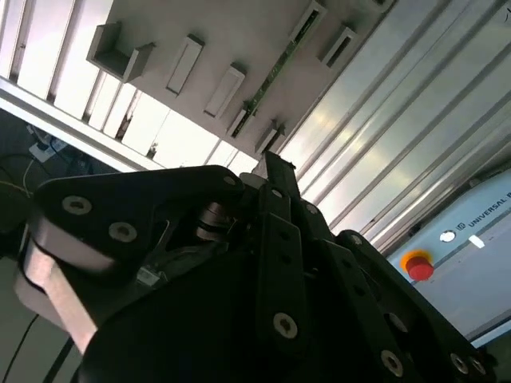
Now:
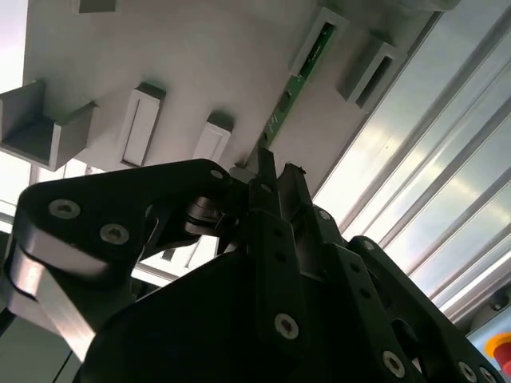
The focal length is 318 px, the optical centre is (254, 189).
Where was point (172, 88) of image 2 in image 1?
[209, 41]
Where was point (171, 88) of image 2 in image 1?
[208, 41]
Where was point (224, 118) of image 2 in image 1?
[241, 66]
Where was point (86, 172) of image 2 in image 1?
[133, 96]
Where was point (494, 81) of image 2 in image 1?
[415, 66]
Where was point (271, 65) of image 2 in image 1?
[277, 34]
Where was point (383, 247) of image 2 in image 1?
[338, 181]
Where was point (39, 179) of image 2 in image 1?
[96, 97]
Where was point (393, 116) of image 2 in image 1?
[351, 81]
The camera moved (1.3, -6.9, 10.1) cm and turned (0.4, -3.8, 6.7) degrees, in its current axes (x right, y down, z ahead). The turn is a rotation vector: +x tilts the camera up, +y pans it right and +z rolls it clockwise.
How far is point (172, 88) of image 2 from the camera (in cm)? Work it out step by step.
In image 1: (209, 41)
Lens distortion: small
Without the rotation = (209, 41) rotated by (-0.4, 3.8, -6.7) degrees = (214, 50)
Disparity in x = 214 - 172 = 42 px
Pixels from centre = 214 - 254 = -40 px
Depth = (focal length * move right - pixels from centre * move ahead) / disparity = (318 * 1.3 - (-40) * 10.1) / 42 = (413.4 - (-404)) / 42 = 817.4 / 42 = 19.5 cm
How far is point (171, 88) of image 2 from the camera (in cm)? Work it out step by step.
In image 1: (208, 41)
Lens distortion: small
Without the rotation = (208, 41) rotated by (-0.4, 3.8, -6.7) degrees = (213, 50)
Disparity in x = 213 - 171 = 42 px
Pixels from centre = 213 - 254 = -41 px
Depth = (focal length * move right - pixels from centre * move ahead) / disparity = (318 * 1.3 - (-41) * 10.1) / 42 = (413.4 - (-414.1)) / 42 = 827.5 / 42 = 19.7 cm
